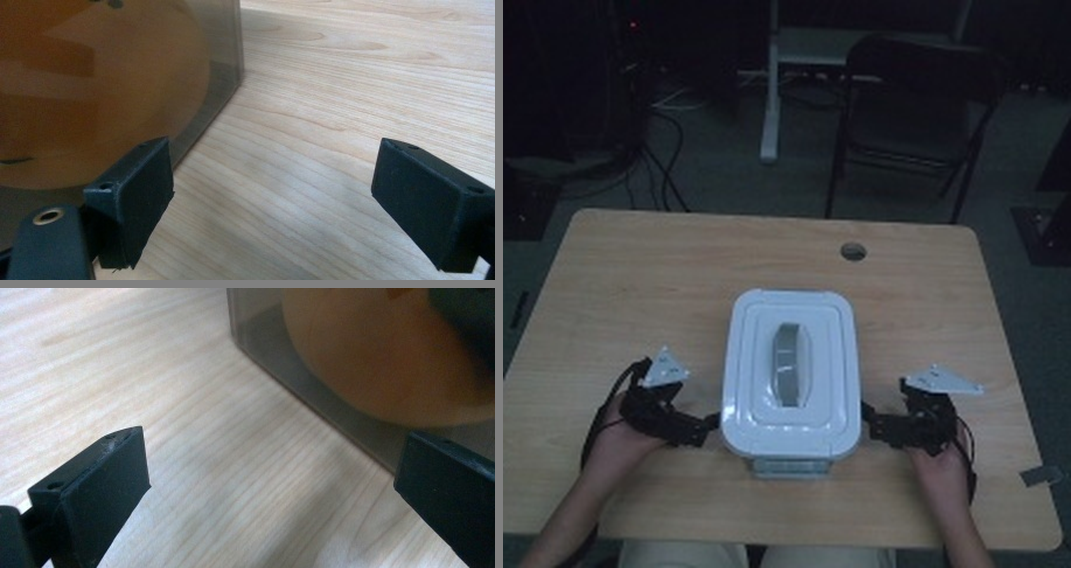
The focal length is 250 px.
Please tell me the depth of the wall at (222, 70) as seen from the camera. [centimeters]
16.8 cm
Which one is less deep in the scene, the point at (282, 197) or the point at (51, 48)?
the point at (51, 48)
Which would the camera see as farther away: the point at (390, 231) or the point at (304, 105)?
the point at (304, 105)
